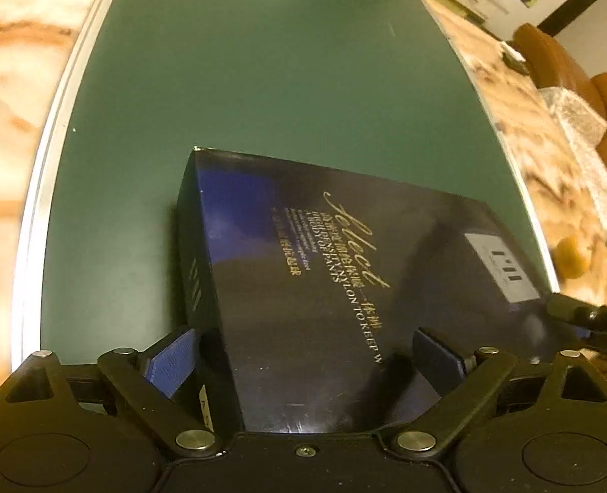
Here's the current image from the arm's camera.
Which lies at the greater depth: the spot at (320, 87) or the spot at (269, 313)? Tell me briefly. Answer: The spot at (320, 87) sits farther back.
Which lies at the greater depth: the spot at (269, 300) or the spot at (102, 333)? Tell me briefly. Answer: The spot at (102, 333) sits farther back.
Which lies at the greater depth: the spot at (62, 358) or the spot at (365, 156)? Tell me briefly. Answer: The spot at (365, 156) sits farther back.
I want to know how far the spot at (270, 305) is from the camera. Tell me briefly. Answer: Roughly 14.4 centimetres.
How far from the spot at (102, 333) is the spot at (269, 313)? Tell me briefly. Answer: Close to 10.7 centimetres.
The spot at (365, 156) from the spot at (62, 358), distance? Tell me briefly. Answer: Somewhere around 29.2 centimetres.
